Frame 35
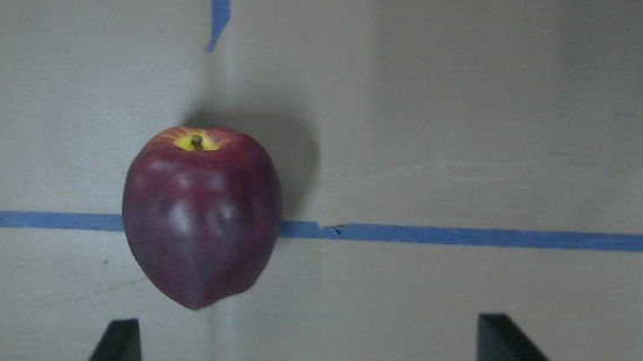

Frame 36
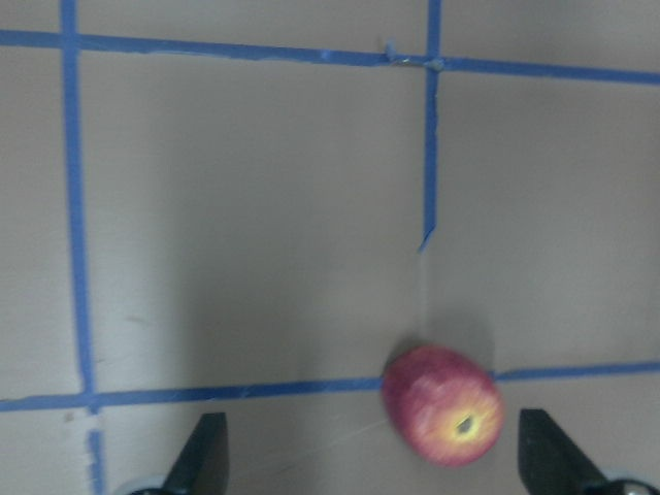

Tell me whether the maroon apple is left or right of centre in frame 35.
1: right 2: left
2
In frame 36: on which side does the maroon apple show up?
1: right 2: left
1
